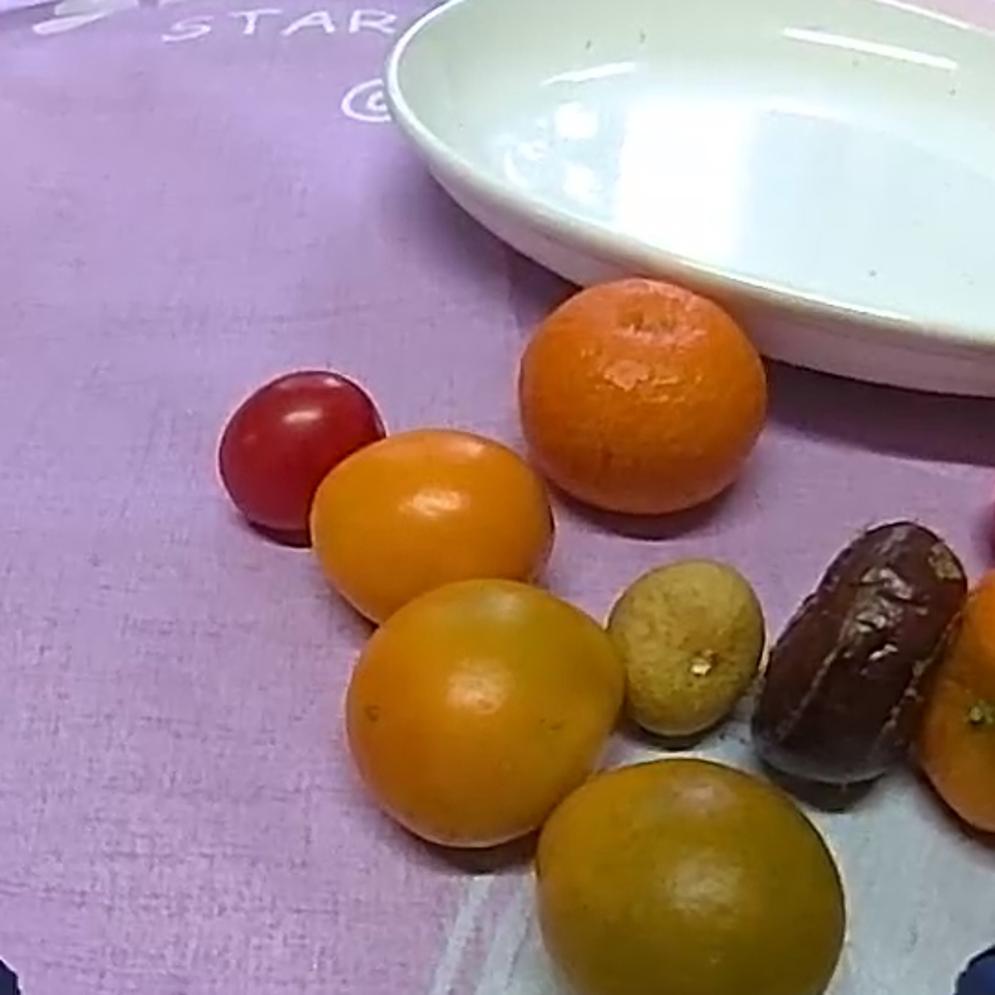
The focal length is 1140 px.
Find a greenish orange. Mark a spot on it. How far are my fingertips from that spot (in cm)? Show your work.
Where the fingertips would meet: pixel (480, 939), depth ≈ 13.1 cm
Greenish orange: pixel (689, 911), depth ≈ 12.8 cm
Ahead = object depth - fingertip depth = 12.8 - 13.1 = -0.3 cm
Right of the fingertips ≈ 2.4 cm
Down from the fingertips ≈ -0.4 cm
Total distance = sqrt(ahead^2 + right^2 + down^2) = sqrt((-0.3)^2 + 2.4^2 + (-0.4)^2) = 2.5 cm
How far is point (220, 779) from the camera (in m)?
0.173
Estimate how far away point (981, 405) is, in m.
0.240
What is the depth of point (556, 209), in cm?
21.7
